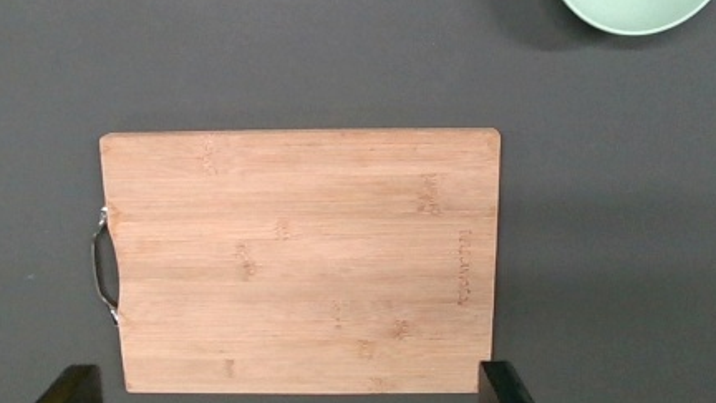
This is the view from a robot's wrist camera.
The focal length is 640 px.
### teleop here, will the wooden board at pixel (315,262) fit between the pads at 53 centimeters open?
yes

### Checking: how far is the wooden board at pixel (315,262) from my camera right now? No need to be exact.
about 56 centimeters

